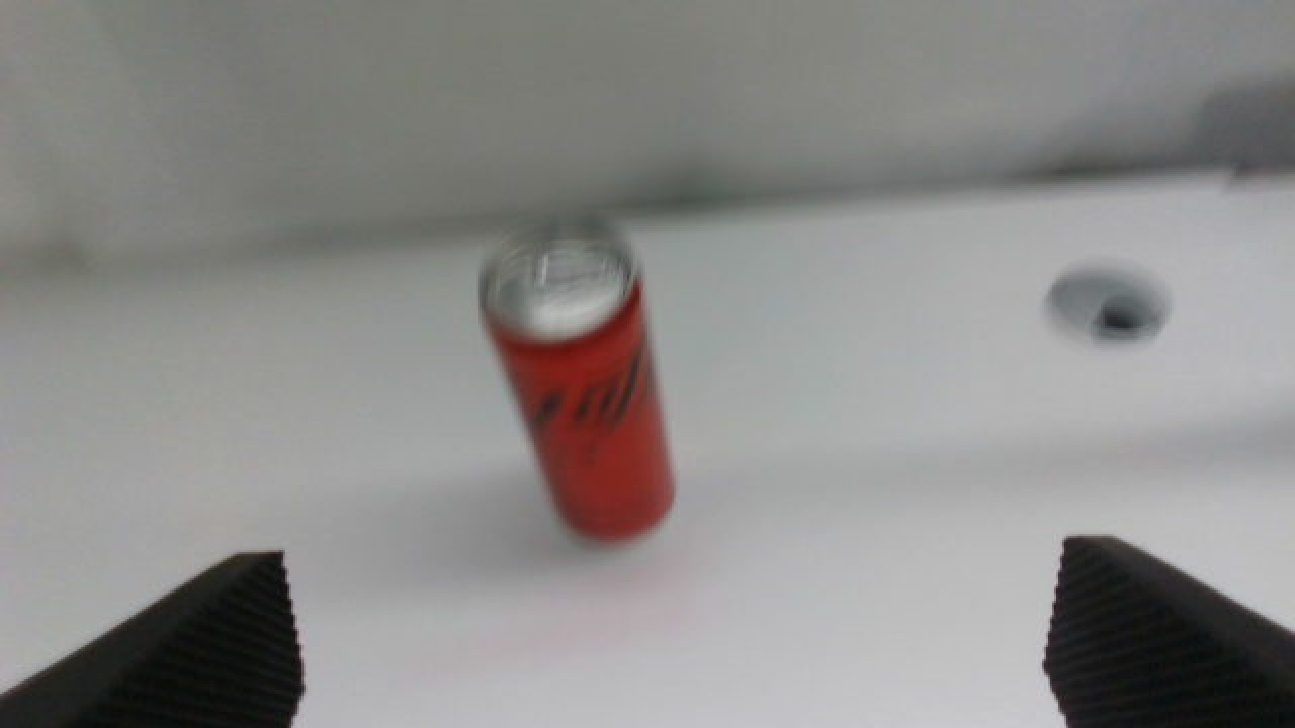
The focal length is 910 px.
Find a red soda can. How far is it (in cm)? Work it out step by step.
Pixel: (559, 282)
Edge pixels: (517, 397), (651, 367)
Apparent size = √((651 - 517)² + (397 - 367)²) = 137 px
Actual size ≈ 4.9 cm
Depth = focal length × actual size / apparent size = 910 × 4.9 / 137 = 32.5 cm
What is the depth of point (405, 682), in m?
0.373
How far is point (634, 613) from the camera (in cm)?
38.1
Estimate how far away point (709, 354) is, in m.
0.467
